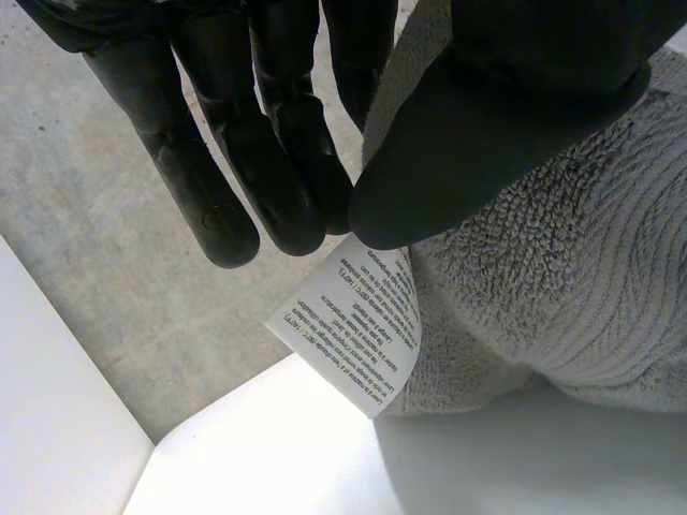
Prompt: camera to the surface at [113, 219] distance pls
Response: Roughly 24.1 in.

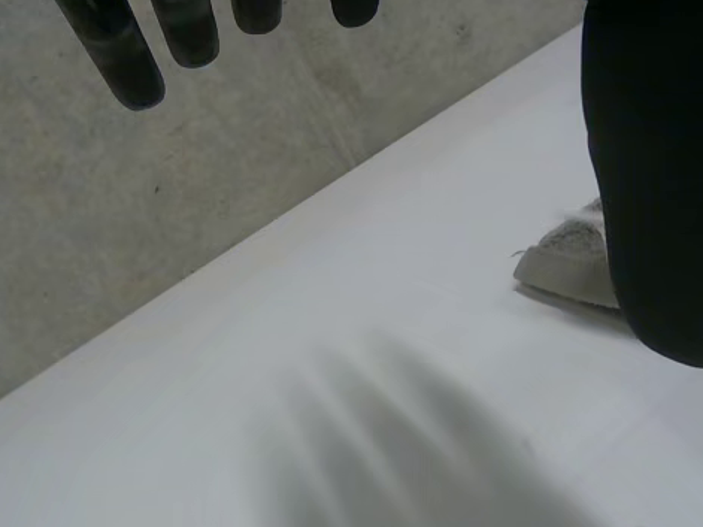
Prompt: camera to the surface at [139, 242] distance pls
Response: Roughly 25.6 in.

